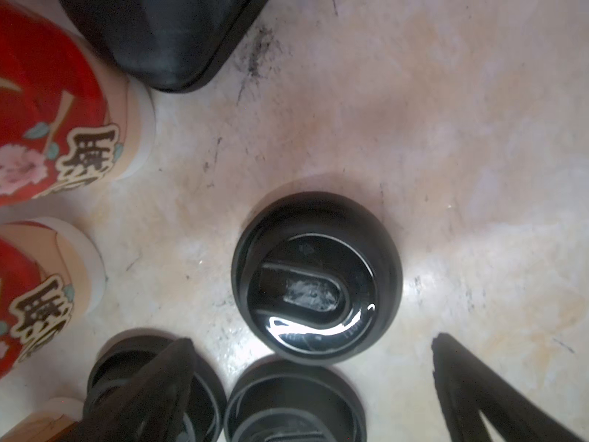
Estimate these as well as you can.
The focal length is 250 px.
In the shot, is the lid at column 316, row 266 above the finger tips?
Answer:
Yes.
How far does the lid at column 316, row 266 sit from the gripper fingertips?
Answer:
1.4 in.
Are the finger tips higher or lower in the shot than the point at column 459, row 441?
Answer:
Higher.
